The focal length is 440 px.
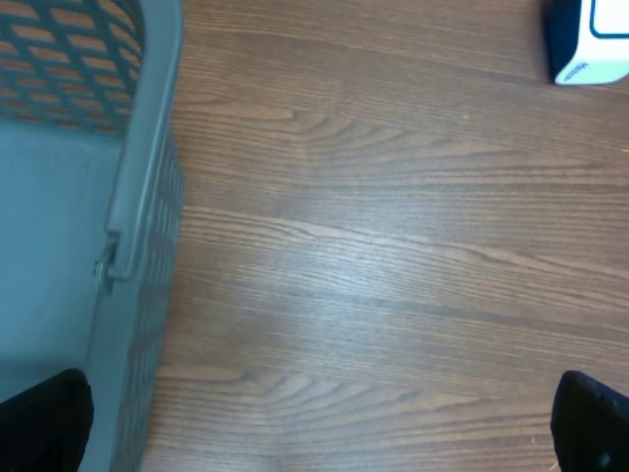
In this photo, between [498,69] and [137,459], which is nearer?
[137,459]

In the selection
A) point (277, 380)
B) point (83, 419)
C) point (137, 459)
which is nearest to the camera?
point (83, 419)

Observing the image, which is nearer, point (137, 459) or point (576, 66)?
point (137, 459)

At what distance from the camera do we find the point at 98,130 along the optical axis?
443mm

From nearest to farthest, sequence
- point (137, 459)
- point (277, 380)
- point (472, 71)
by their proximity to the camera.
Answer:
1. point (137, 459)
2. point (277, 380)
3. point (472, 71)

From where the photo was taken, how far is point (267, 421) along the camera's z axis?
44.5cm

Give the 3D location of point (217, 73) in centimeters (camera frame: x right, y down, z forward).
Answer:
(-10.8, -18.0, 49.0)

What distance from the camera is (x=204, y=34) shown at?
1.622 ft

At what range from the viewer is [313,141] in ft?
1.605

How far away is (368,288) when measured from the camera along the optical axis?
0.473 metres

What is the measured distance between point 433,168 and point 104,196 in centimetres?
35.7

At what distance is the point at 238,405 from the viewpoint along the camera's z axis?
1.460 feet

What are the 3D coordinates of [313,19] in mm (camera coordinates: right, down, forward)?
(-2, -251, 509)

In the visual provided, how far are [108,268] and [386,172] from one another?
1.169ft

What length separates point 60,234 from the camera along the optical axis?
1.461 ft

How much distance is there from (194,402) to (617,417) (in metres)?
0.432

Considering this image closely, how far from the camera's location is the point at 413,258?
482 mm

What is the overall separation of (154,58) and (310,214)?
0.960 feet

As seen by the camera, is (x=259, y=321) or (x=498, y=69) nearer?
(x=259, y=321)

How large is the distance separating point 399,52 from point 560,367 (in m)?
0.402

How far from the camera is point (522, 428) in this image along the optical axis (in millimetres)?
468

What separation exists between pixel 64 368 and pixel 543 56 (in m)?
0.638

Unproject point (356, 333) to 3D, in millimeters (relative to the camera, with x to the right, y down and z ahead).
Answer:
(44, 103, 465)
